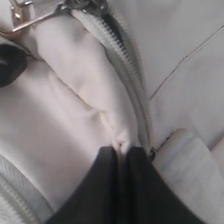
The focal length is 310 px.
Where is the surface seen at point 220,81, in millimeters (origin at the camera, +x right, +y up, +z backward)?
(72, 20, -206)

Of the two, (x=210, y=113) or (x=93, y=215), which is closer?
(x=93, y=215)

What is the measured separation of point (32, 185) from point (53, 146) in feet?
0.06

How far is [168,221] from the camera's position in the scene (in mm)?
73

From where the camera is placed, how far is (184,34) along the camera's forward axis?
19.8 centimetres

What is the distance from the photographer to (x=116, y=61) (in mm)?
124

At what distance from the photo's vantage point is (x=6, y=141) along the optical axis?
0.395 feet

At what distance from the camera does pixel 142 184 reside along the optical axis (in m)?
0.09

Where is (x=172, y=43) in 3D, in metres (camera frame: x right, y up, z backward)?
(0.038, 0.042, -0.193)

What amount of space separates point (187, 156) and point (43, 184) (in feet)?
0.28

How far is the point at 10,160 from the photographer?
118 millimetres

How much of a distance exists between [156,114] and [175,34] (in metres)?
0.06

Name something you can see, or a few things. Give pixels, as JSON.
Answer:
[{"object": "zip", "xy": [127, 69]}]

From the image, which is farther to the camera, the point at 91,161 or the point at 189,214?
the point at 91,161

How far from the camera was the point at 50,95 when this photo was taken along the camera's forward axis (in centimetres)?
13.5

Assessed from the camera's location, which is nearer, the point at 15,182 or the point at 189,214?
the point at 189,214

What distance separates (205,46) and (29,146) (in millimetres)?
135

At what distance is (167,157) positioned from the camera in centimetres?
16.7
